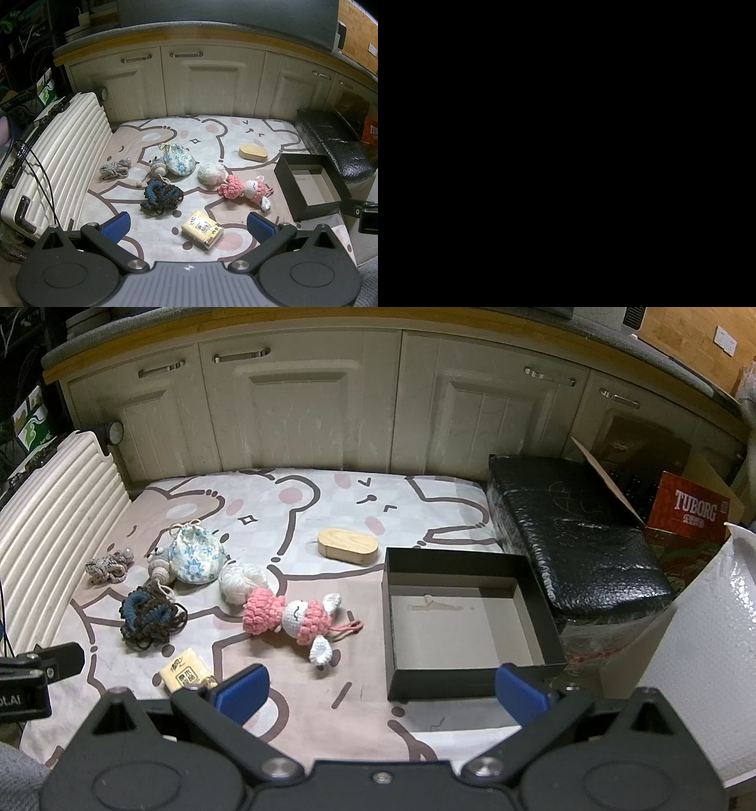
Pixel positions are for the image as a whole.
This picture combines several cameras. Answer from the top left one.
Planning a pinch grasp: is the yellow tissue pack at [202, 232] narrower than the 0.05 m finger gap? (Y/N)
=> N
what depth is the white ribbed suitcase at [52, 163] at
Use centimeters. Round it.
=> 31 cm
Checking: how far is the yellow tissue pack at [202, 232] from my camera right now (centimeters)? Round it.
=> 34 cm
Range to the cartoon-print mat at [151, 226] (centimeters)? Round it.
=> 38 cm
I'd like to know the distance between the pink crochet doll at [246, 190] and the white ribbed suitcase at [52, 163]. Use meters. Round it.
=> 0.45 m
